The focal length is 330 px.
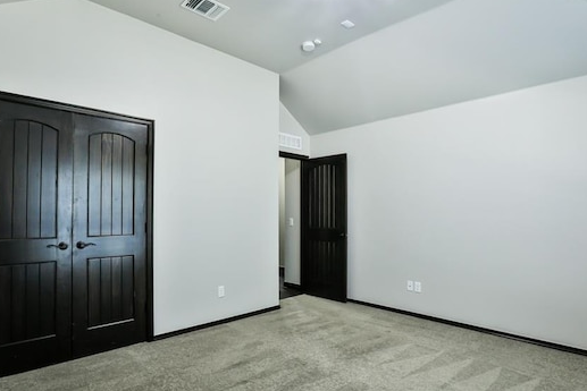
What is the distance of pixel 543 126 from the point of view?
3.38 m

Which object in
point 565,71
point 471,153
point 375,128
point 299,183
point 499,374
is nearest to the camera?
point 499,374

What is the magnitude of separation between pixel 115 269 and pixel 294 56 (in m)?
3.09

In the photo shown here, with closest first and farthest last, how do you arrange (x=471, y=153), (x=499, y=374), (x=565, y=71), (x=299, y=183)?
(x=499, y=374) → (x=565, y=71) → (x=471, y=153) → (x=299, y=183)

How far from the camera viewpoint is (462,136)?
3.92 meters

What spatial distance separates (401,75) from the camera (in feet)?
12.9

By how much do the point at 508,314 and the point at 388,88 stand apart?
287cm

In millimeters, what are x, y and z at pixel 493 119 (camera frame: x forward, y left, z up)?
(3703, -2159, 816)

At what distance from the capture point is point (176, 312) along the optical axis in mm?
3372

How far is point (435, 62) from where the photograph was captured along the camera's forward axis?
3.65m

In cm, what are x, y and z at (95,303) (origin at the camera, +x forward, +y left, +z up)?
(290, 180, -98)

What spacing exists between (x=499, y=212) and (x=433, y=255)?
879 millimetres

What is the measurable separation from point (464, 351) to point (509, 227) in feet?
4.54

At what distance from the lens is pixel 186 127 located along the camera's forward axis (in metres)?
3.61

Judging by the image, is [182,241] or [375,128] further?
[375,128]

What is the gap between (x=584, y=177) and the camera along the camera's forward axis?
3.15 meters

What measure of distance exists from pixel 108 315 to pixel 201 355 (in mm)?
951

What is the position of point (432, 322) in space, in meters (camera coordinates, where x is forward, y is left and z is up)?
(3.95, -1.65, -1.53)

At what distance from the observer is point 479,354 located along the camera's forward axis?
3025 mm

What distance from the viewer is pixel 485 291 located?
3.66m

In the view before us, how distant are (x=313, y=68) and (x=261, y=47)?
783mm

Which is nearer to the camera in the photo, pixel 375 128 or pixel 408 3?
pixel 408 3

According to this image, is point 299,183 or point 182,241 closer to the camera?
point 182,241
